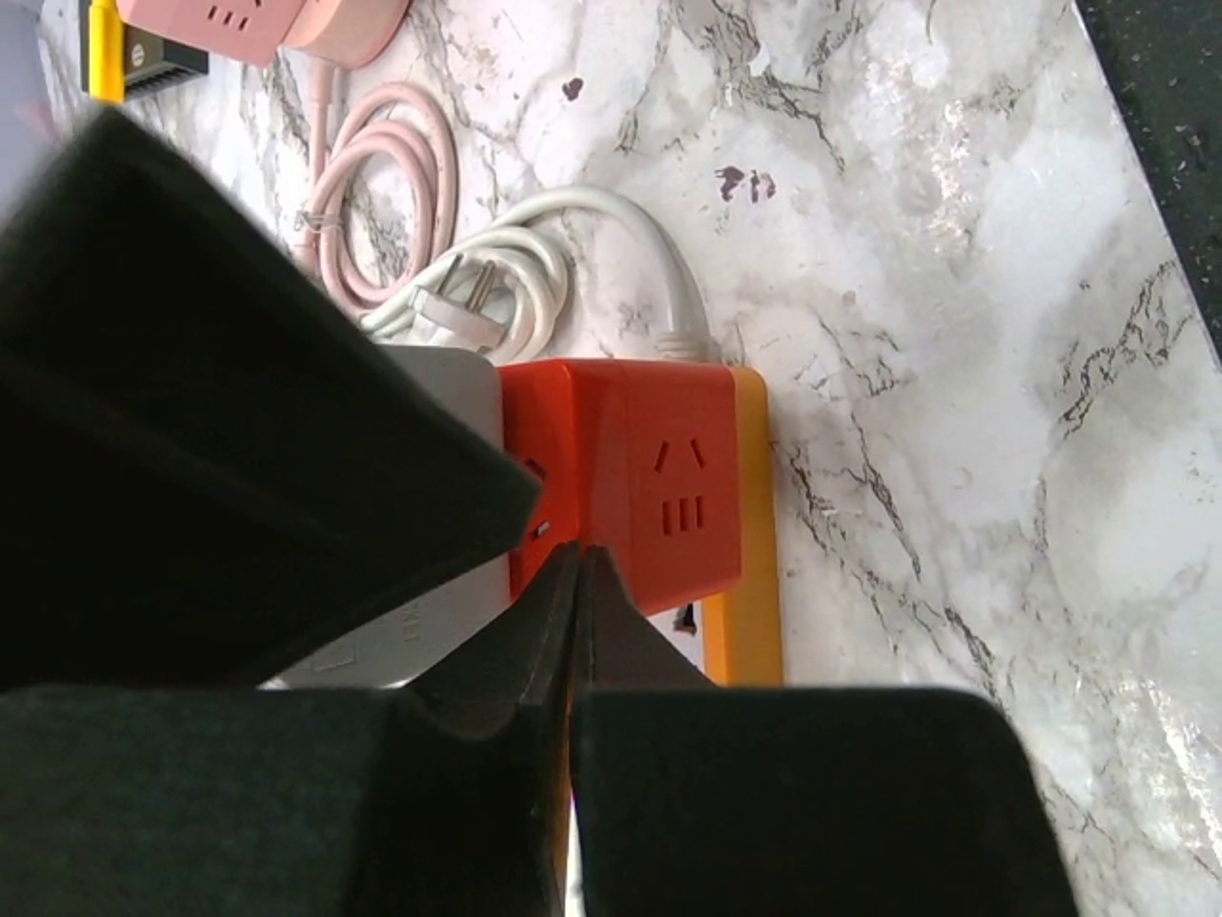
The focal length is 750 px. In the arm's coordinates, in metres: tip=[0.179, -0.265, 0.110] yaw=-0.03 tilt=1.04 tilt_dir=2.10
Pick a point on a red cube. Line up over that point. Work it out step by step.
Red cube: pixel (657, 488)
Where the gripper would land: (671, 545)
Offset right in the image ≈ 0.000 m
Offset up in the image ≈ 0.014 m
Image right, in the arm's axes = (cos(yaw), sin(yaw)) = (cos(-0.03), sin(-0.03)) = (1.000, -0.030)
Image up, in the arm's axes = (-sin(yaw), cos(yaw)) = (0.030, 1.000)
Move = offset right × image right + offset up × image up = 0.000 × (1.000, -0.030) + 0.014 × (0.030, 1.000) = (0.000, 0.014) m
Target = tip + move = (0.179, -0.265) + (0.000, 0.014) = (0.179, -0.251) m
Length of the move = √(0.000² + 0.014²) = 0.014 m
Lined up to begin with (within 0.02 m)? 0.014 < 0.02, so yes
